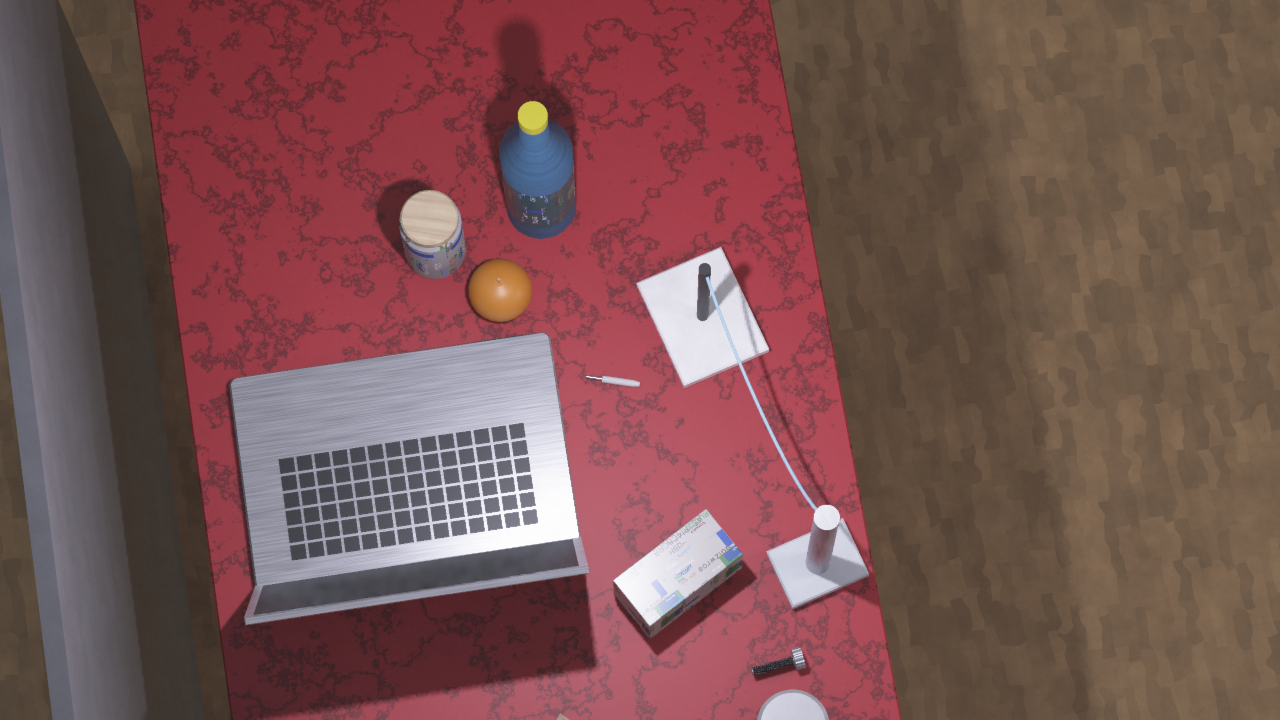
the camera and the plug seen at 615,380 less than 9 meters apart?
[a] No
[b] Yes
b
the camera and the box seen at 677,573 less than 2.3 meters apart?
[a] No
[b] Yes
a
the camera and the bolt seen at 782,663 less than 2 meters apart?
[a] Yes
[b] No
b
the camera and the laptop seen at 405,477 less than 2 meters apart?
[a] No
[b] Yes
a
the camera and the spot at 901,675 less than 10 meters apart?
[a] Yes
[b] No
a
